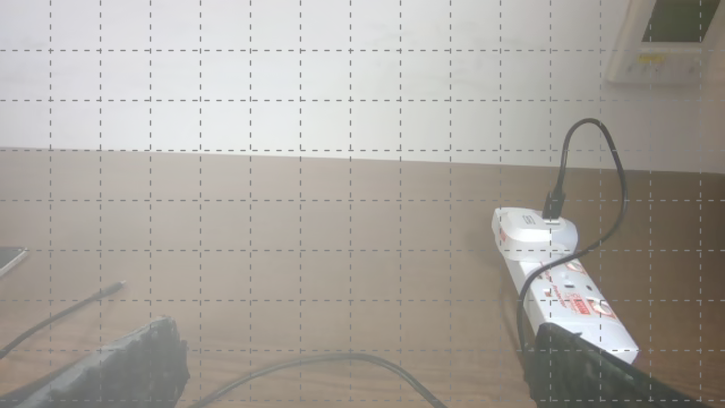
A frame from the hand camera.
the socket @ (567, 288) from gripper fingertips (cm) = 29.1
